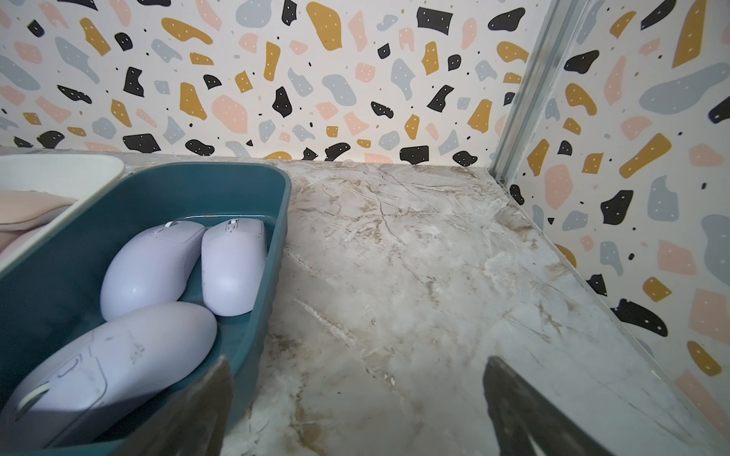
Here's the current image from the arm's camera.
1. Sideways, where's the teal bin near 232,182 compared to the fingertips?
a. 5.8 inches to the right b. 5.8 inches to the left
b
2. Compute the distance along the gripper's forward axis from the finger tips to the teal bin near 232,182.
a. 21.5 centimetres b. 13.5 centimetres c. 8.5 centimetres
a
